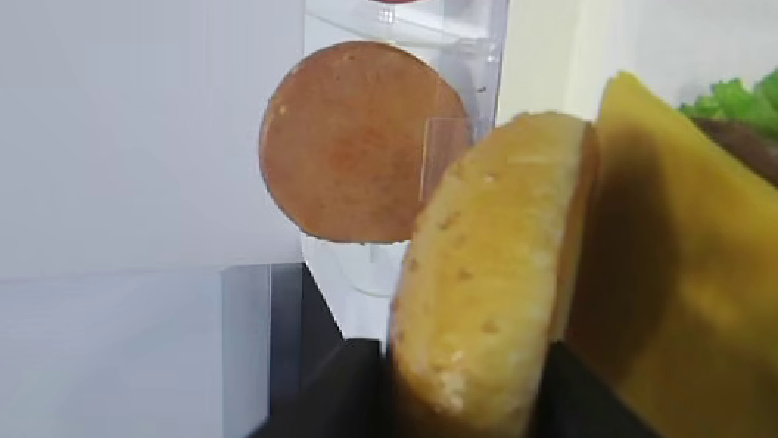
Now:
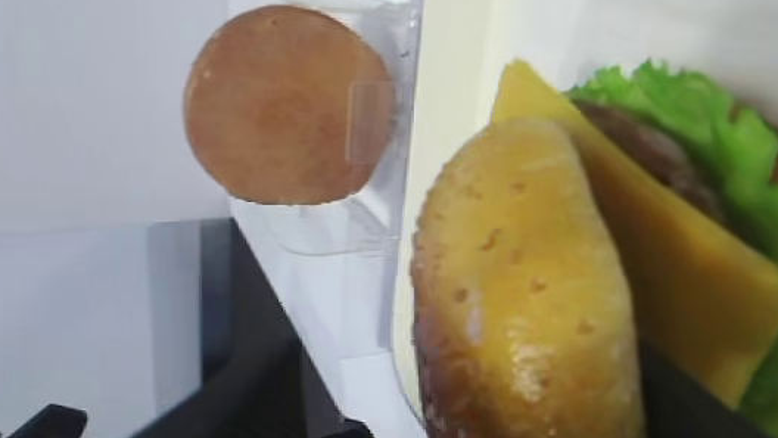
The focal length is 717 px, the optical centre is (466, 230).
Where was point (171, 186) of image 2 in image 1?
[245, 230]
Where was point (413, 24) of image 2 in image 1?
[491, 59]
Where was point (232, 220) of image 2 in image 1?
[303, 264]
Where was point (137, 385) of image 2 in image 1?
[205, 429]
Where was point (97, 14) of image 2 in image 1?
[181, 63]
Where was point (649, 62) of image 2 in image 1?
[777, 72]
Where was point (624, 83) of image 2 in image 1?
[745, 96]
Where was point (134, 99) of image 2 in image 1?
[213, 145]
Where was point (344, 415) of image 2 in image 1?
out of view
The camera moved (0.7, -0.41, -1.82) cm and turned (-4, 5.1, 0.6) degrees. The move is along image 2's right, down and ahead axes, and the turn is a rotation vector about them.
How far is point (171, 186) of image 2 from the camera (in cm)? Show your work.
In image 1: (245, 230)
Lens distortion: small
With the camera's turn undone = (245, 230) rotated by (4, -5.1, -0.6) degrees = (172, 182)
Disparity in y = 182 - 186 = -4 px, too small to triangulate
Estimated depth ~ 80.0 cm
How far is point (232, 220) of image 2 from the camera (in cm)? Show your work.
In image 1: (303, 264)
Lens distortion: small
With the camera's turn undone = (303, 264) rotated by (4, -5.1, -0.6) degrees = (235, 216)
Disparity in y = 216 - 220 = -4 px, too small to triangulate
Estimated depth ~ 86.9 cm
